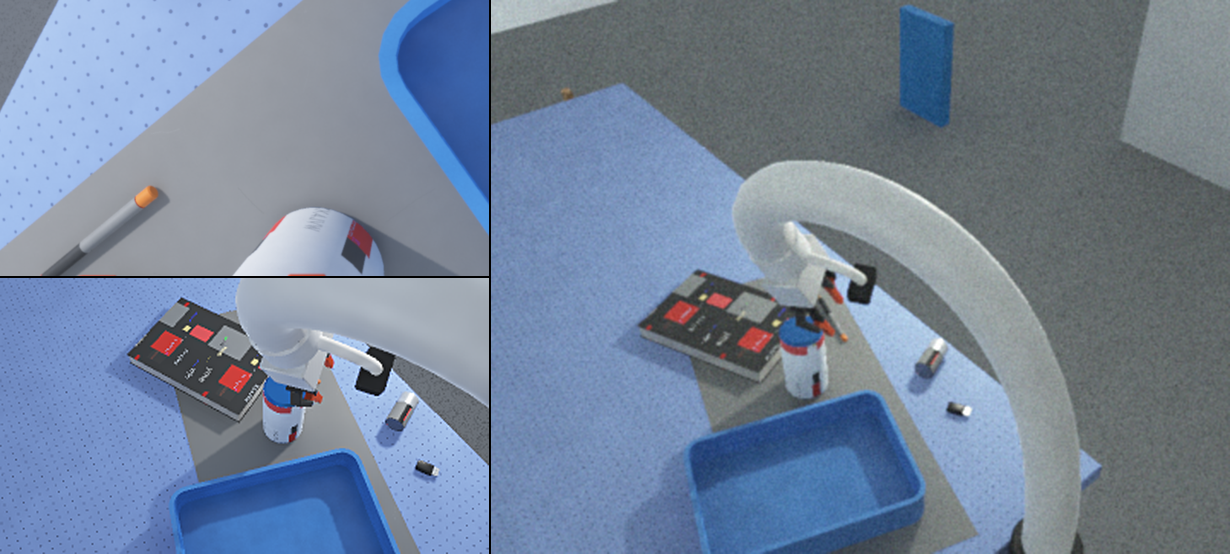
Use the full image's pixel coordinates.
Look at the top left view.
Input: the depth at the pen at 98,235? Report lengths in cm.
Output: Somewhere near 30.4 centimeters.
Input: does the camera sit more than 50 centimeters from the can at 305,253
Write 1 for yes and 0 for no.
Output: 0
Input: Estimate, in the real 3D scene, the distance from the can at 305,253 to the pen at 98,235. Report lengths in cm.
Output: Around 16.3 centimeters.
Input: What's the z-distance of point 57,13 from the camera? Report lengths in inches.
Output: The camera is 11.9 inches from point 57,13.
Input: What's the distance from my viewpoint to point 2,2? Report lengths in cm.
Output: Approximately 147.3 centimeters.
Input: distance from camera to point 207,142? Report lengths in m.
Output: It's about 0.279 meters away.
